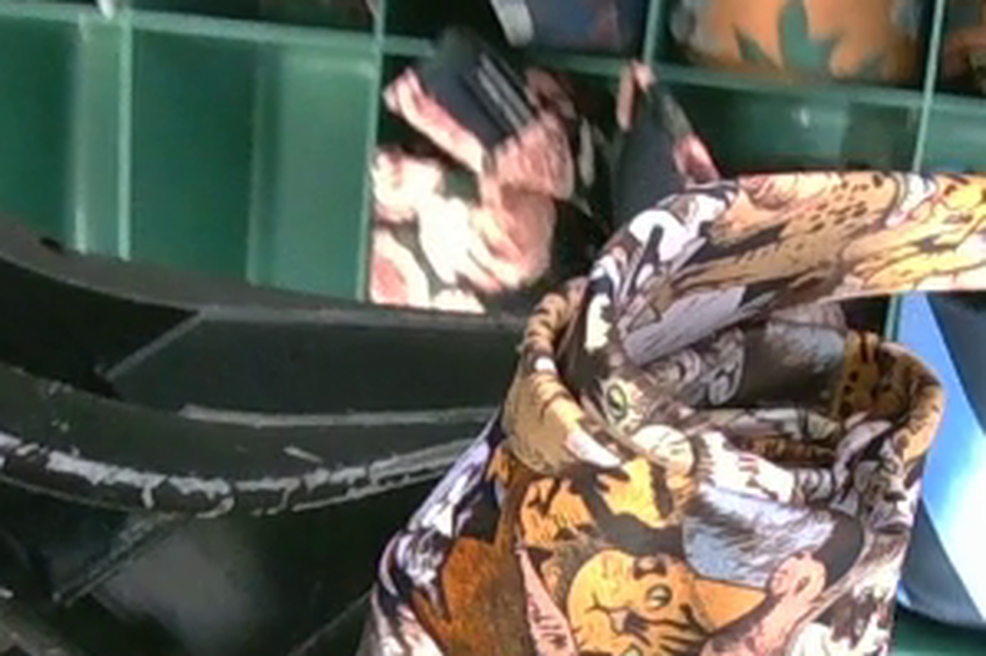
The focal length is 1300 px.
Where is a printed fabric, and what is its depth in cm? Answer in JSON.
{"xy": [671, 532], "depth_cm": 10.3}
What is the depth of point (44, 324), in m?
0.167
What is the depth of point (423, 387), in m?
0.205
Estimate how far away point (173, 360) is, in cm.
17.9
